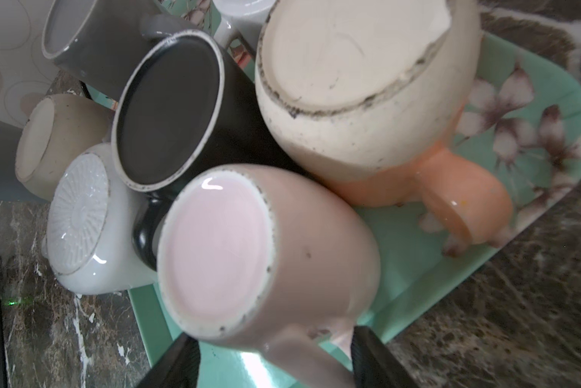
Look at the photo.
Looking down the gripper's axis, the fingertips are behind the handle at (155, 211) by 0.056 m.
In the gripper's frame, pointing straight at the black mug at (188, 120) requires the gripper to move up.
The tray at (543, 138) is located 0.162 m from the end effector's fingertips.
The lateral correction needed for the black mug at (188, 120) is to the left.
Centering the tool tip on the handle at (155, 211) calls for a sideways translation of 0.062 m left.
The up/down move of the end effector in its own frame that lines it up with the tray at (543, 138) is 0.053 m up.
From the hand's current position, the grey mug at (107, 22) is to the left.
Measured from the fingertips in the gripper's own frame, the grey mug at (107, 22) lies 0.099 m left, 0.106 m up and 0.120 m forward.
